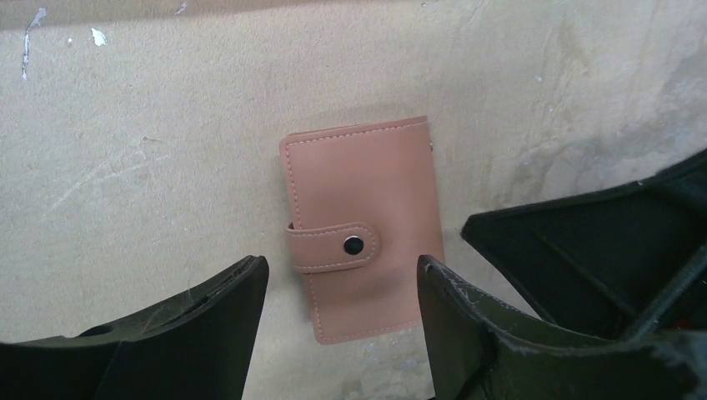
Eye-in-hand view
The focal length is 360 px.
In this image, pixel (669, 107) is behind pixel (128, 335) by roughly 164 mm.
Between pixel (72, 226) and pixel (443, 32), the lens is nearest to pixel (72, 226).
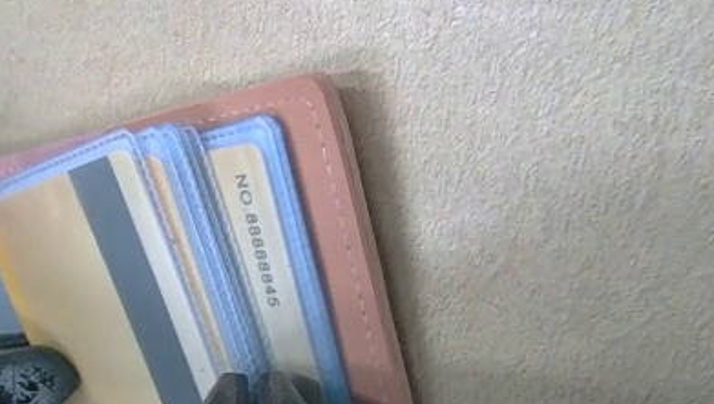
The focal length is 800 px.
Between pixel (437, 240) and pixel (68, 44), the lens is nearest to pixel (437, 240).
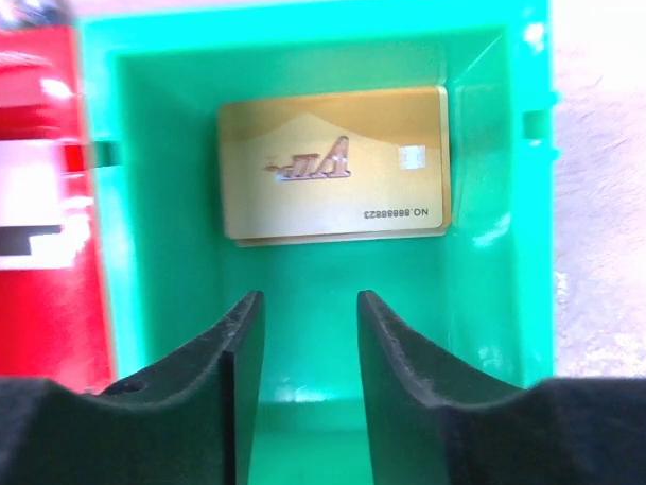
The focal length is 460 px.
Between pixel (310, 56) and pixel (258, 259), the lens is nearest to pixel (310, 56).
